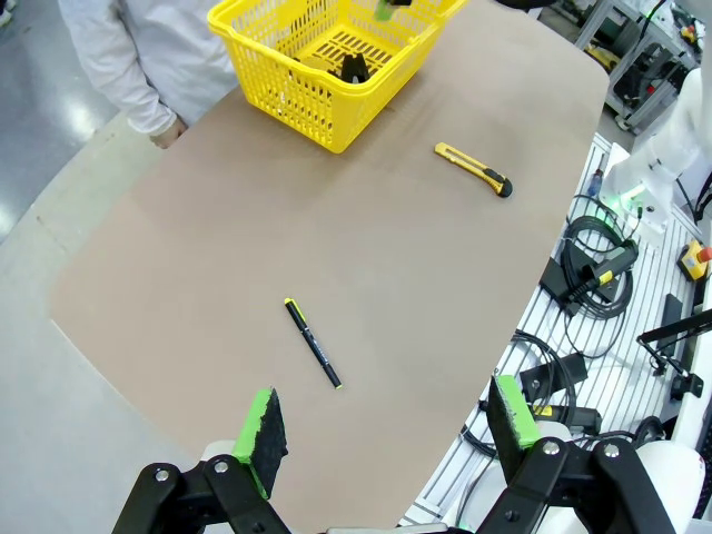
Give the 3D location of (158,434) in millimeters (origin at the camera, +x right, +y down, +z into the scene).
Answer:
(-743, 531, 1263)

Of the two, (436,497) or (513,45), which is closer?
(436,497)

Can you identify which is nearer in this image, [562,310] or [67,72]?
[562,310]

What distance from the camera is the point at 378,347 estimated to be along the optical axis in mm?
530

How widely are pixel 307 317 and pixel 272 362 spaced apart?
2.97 inches

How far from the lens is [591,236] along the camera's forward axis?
32.33 inches

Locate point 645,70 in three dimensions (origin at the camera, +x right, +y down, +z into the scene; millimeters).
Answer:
(2054, -1581, 2095)

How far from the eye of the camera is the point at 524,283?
59.2 centimetres

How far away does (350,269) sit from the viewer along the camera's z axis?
0.555m

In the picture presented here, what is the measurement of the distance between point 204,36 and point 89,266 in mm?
444

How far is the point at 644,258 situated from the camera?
0.821 meters

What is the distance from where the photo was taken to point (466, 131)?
0.659m

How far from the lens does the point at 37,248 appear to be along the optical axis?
138.1 cm

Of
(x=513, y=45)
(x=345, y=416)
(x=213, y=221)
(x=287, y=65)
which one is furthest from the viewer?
(x=513, y=45)

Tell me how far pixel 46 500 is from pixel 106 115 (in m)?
1.800

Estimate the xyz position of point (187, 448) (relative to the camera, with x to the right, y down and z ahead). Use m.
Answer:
(-0.226, 0.207, 0.455)

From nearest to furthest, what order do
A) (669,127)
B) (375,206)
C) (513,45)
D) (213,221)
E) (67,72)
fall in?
(213,221)
(375,206)
(669,127)
(513,45)
(67,72)

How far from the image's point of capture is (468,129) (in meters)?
0.661

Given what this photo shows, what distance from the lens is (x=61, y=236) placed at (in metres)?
1.419

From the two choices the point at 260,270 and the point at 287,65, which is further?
the point at 260,270

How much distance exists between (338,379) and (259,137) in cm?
39.1

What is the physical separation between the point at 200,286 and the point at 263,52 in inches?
12.37

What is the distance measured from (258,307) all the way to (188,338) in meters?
0.104
